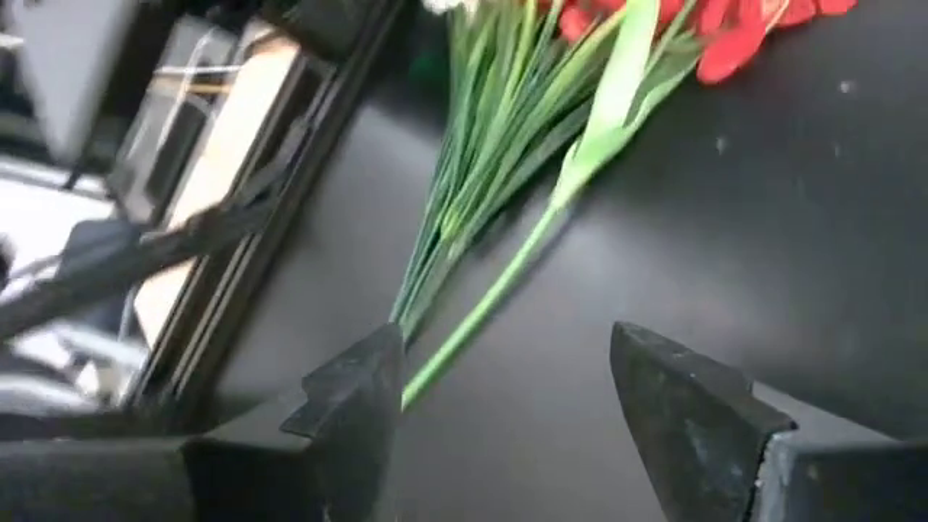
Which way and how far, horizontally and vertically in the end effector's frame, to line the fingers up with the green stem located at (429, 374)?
0.035m left; 0.097m down
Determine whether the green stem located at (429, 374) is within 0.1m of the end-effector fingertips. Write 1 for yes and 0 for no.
0
